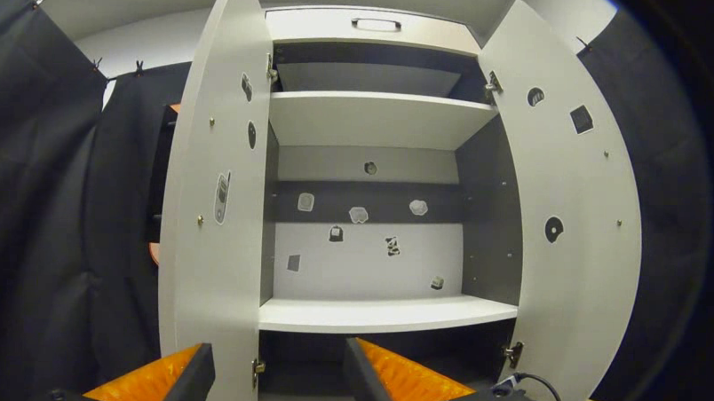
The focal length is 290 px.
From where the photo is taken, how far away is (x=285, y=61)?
2.017 feet

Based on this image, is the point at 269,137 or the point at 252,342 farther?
the point at 269,137

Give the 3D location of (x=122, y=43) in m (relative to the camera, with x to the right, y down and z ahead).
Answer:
(-1.204, -1.073, 0.952)

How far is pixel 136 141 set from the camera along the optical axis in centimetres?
83.4

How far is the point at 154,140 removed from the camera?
0.85 meters

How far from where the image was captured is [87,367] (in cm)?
45.7

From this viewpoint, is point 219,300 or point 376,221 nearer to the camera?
point 219,300

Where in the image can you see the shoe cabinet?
[377, 310]

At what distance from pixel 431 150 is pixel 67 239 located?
1.17m

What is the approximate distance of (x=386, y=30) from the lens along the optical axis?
587 millimetres

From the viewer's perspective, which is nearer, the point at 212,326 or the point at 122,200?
the point at 212,326

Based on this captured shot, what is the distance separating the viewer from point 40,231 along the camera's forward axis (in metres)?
0.42

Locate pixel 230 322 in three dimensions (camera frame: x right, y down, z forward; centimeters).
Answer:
(-13.3, 15.5, 26.5)

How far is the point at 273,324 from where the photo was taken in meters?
0.39

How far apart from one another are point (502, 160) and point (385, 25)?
1.483 feet

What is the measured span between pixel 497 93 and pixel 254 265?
0.60 m

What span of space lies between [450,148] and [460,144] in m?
0.05

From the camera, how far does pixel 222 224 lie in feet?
0.84
